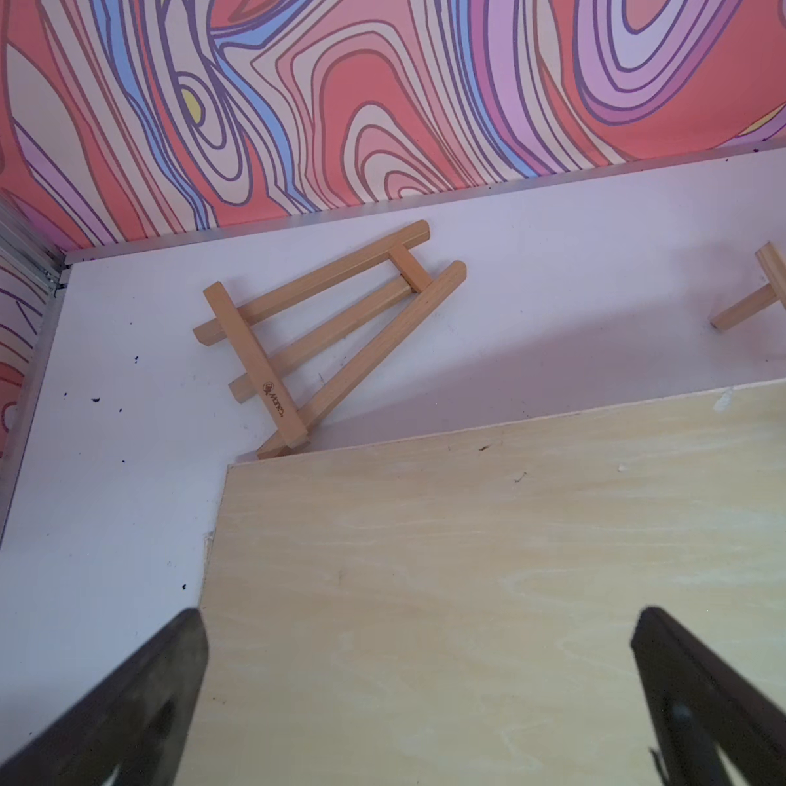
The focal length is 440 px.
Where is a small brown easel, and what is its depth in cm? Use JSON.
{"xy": [266, 367], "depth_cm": 41.1}
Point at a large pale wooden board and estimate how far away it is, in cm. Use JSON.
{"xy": [431, 582], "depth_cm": 28.8}
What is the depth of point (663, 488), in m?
0.27
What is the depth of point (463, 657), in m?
0.26
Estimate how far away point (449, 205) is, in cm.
54.9
